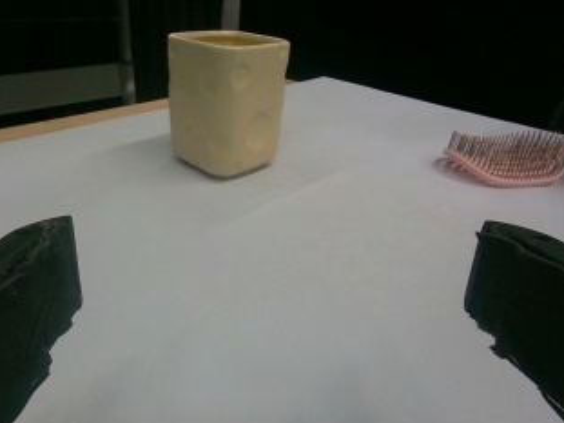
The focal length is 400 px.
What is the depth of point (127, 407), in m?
0.165
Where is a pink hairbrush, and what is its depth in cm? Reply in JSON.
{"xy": [519, 158], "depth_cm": 38.4}
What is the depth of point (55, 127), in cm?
48.6
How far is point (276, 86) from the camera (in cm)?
33.1
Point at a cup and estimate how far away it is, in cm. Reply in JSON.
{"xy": [225, 62], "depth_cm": 29.1}
